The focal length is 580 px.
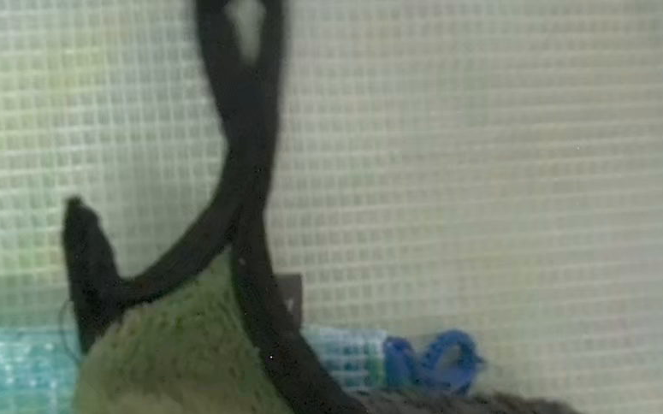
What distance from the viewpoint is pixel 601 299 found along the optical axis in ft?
0.42

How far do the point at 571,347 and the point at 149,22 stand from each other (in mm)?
104

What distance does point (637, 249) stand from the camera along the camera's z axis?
0.433 ft

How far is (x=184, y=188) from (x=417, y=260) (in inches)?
1.89

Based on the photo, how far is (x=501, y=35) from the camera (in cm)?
13.2

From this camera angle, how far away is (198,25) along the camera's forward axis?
0.380ft

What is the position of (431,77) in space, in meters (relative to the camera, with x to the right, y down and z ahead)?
(0.019, -0.023, 0.127)

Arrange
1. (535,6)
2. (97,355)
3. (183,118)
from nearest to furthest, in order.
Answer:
(97,355), (183,118), (535,6)

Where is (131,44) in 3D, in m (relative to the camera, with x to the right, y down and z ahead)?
(-0.039, -0.029, 0.112)

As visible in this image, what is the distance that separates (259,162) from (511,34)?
0.06 meters

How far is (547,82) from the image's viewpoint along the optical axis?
0.13 metres

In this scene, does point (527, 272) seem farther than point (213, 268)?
Yes

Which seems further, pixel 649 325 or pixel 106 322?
pixel 649 325

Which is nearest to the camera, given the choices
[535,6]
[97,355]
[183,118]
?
[97,355]

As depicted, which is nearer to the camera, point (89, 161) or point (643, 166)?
point (89, 161)

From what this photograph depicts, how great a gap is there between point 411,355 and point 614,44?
0.246ft

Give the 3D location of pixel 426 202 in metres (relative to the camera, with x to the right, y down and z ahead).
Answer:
(0.018, 0.000, 0.122)

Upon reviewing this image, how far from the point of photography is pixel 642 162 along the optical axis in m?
0.14

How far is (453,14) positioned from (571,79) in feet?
0.09

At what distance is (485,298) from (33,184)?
9.1 centimetres

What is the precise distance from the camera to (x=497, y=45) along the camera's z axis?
132 mm

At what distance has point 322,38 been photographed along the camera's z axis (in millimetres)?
122

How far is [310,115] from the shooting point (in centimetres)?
11.9
